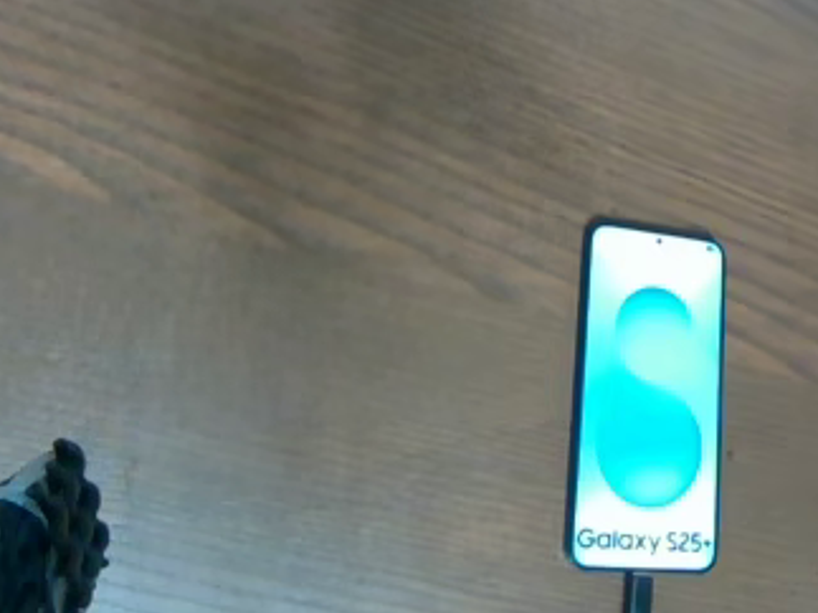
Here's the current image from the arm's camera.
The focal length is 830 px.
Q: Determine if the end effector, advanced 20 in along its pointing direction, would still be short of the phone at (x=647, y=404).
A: no
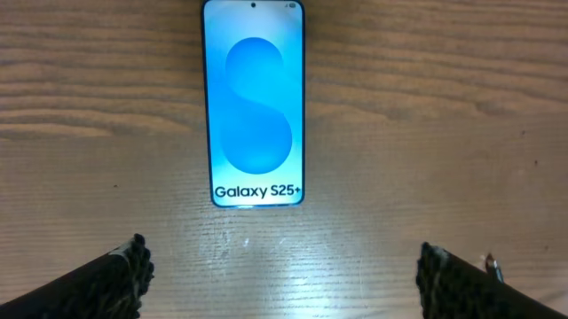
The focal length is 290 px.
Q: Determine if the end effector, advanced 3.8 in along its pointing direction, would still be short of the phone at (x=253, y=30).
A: yes
